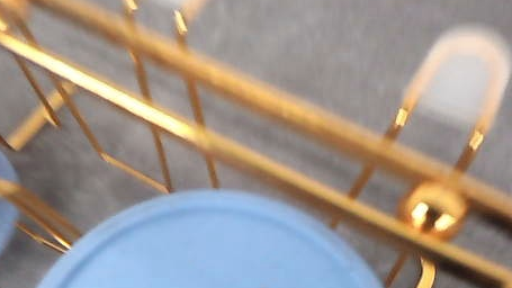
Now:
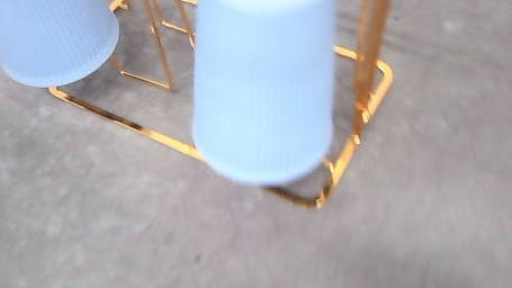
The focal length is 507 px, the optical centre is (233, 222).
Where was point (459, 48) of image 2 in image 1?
out of view
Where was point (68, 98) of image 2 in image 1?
out of view
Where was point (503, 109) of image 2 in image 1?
out of view
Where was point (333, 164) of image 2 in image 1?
out of view
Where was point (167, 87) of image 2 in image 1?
hidden
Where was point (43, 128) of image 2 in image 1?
out of view
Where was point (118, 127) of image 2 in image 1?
out of view
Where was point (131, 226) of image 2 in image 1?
out of view
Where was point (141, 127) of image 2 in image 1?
out of view
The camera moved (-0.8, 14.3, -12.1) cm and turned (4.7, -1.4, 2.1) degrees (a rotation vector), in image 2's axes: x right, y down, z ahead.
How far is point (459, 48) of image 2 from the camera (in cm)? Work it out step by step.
Match in image 1: out of view, so can't triangulate
Estimated depth ≈ 36.5 cm
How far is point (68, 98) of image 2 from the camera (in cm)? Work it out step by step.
Match in image 1: out of view, so can't triangulate
Estimated depth ≈ 38.1 cm
